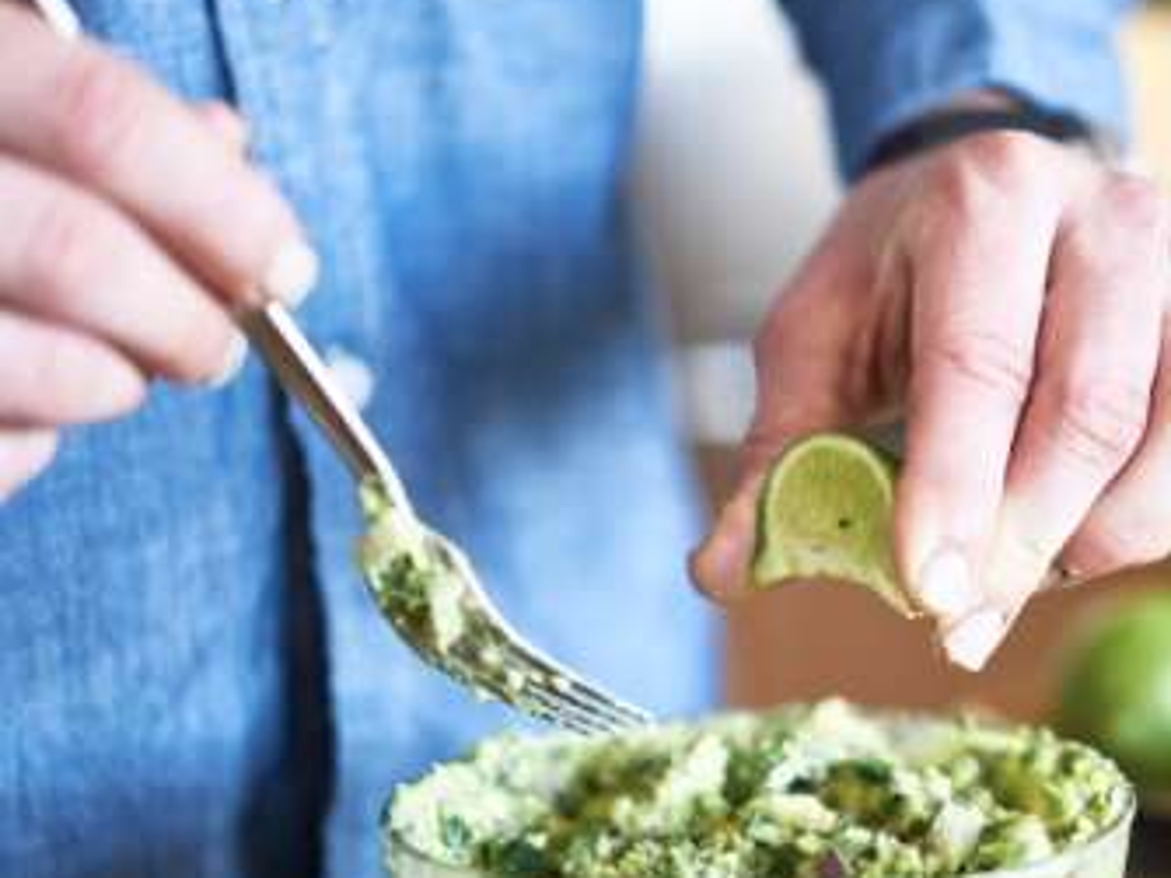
the green lime at (1155,683) observed depth (inches) = 41
the mashed avocado at (763,806) z distance from camera (inches) = 31
